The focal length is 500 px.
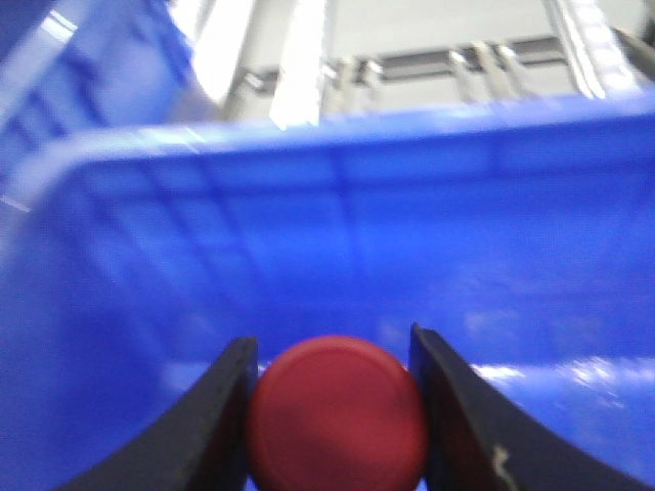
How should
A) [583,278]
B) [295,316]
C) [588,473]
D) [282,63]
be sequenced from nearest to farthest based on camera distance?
[588,473]
[583,278]
[295,316]
[282,63]

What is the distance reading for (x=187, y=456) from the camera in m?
0.070

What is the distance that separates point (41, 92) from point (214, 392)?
0.301m

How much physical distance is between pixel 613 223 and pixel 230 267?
8.43 inches

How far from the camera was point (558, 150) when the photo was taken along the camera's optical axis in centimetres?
22.1

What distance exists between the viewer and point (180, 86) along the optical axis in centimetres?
53.1

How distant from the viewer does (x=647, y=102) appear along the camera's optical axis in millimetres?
206

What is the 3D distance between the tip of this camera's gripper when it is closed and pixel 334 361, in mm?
11

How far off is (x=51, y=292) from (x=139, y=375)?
0.094 meters

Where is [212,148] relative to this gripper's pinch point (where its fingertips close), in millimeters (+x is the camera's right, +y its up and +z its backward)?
(-55, 71, -117)

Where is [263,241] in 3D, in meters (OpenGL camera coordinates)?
(-0.035, -0.005, -0.290)

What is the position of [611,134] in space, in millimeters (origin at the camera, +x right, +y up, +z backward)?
(120, 41, -212)

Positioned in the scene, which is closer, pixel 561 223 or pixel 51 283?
pixel 51 283

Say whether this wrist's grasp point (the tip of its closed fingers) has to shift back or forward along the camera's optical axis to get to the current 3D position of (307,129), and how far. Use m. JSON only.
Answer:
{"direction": "forward", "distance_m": 0.112}

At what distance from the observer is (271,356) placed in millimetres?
334

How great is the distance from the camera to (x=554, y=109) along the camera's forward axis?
0.211 meters

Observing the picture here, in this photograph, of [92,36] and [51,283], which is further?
[92,36]

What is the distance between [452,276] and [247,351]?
0.748 feet

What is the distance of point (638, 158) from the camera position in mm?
222

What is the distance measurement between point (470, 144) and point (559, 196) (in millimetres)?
59

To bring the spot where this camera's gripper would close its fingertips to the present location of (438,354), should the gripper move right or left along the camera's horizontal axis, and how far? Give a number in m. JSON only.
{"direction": "right", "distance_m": 0.019}

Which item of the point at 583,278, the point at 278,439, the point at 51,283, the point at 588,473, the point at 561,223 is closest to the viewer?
the point at 588,473

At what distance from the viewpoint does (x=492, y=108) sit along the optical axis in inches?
8.55

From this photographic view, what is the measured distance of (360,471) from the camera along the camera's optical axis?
9.5 cm

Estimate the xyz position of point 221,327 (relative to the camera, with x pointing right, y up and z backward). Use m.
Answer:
(-0.071, -0.065, -0.351)

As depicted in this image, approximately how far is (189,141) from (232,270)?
4.11 inches
